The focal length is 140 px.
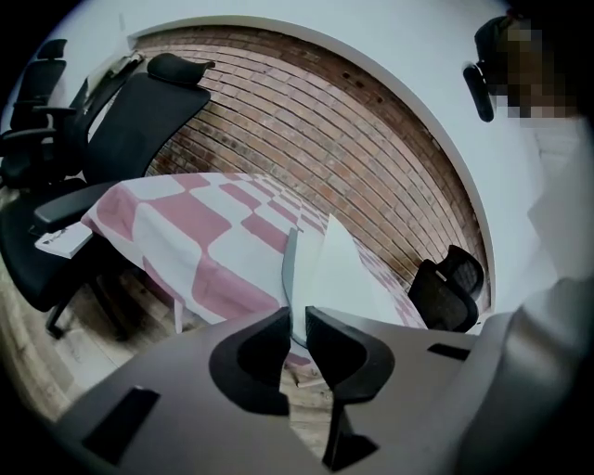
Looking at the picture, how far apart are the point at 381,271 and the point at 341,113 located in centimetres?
70.9

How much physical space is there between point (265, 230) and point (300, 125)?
589 mm

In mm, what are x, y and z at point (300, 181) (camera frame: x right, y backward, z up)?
(16, -627, 267)

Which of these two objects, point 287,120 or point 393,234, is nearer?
point 287,120

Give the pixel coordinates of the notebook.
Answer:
(325,270)

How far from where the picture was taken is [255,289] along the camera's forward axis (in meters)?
0.118

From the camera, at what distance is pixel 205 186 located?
0.648 ft

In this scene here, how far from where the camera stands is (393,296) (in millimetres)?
352

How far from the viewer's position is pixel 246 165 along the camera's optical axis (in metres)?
0.616

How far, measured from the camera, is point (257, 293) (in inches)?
4.57

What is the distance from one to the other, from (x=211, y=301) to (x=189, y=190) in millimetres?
154

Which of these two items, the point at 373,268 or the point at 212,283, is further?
the point at 373,268

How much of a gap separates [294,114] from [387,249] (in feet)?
2.754

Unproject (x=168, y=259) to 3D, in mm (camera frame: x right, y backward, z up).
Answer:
(-119, -103, -19)

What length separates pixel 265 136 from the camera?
21.93 inches

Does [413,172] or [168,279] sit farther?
[413,172]

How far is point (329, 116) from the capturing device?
498 mm

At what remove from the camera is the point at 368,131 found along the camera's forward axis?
50.5 cm

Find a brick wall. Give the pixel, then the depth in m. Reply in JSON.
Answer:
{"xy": [306, 131], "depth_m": 0.536}
